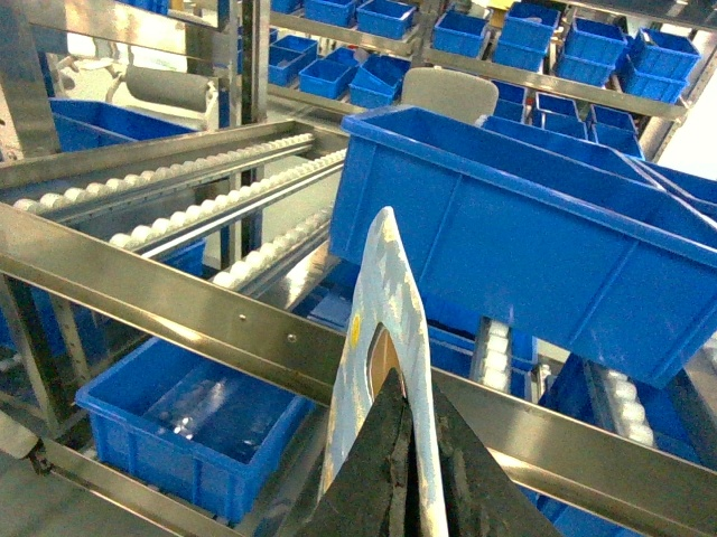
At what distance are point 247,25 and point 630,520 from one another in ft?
3.883

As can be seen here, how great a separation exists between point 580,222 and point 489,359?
0.591ft

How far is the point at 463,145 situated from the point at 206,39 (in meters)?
0.713

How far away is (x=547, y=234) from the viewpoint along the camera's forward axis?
19.35 inches

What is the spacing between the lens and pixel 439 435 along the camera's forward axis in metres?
0.075

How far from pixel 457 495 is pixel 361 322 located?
82mm

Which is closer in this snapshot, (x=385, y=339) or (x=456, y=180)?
(x=385, y=339)

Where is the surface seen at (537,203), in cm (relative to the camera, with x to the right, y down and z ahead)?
(18.4, -8.1, 48.2)

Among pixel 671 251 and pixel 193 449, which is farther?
pixel 193 449

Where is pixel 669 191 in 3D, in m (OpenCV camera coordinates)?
(0.532, -0.151, 0.780)

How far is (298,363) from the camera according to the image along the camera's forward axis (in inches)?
18.73

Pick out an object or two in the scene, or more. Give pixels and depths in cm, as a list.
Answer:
- similar flowered bag (387, 337): 11.3 cm

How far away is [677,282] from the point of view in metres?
0.471

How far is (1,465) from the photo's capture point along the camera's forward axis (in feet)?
3.876

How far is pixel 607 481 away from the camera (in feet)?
1.437

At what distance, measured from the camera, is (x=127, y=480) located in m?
0.886

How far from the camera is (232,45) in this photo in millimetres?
1071

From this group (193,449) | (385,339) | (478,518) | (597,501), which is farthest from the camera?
(193,449)
